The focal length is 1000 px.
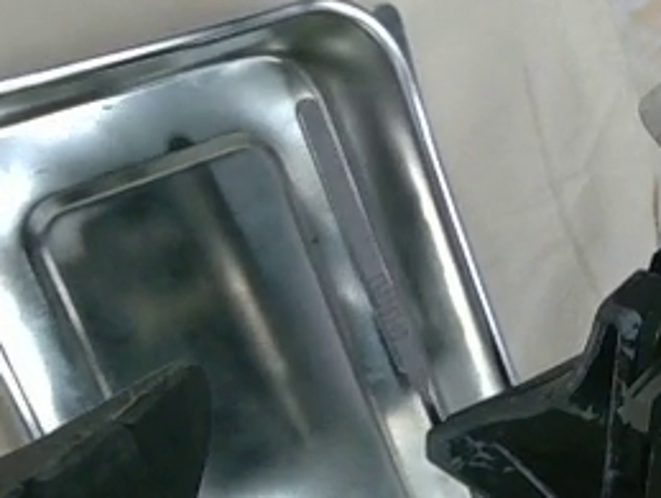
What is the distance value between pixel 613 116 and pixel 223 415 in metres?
0.232

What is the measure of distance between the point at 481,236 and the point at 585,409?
6.41 inches

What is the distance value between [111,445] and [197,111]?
23.9 cm

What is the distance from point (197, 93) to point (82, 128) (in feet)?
0.136

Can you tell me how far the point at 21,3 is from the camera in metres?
0.321

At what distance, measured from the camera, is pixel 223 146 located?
1.155ft

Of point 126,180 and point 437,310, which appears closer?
point 126,180

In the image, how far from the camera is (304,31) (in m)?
0.343

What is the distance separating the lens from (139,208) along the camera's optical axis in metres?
0.334

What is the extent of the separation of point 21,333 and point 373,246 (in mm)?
130

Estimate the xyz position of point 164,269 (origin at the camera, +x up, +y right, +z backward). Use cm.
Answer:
(-0.7, -5.3, -33.7)

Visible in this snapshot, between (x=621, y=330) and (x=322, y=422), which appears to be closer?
(x=621, y=330)

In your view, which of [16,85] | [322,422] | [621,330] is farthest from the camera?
[322,422]

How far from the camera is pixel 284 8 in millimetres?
318

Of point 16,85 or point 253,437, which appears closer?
point 16,85

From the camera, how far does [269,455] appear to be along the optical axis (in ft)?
1.147

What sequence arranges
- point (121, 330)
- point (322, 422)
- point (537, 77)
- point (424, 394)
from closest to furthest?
point (121, 330) → point (322, 422) → point (424, 394) → point (537, 77)

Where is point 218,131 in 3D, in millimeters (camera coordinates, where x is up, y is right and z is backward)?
(40, -37, -351)

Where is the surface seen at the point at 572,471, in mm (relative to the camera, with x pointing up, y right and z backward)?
(-63, 69, -277)

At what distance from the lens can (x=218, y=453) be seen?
34.0 centimetres

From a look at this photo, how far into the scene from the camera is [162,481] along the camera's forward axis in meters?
0.135

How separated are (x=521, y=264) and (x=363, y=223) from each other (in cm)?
8.0

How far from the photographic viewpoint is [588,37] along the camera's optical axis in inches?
17.69
